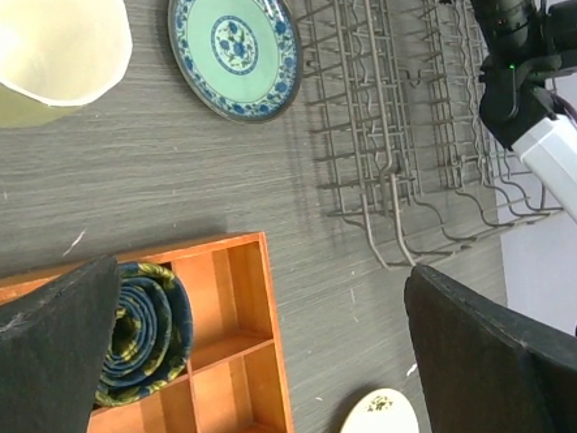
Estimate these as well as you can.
Which side of centre would the mug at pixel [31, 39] appear on in a copy of this photo wrongly mirrored left-to-right twice, left or right? left
To move the mug away from the middle of the image, do I slide it right or left? left
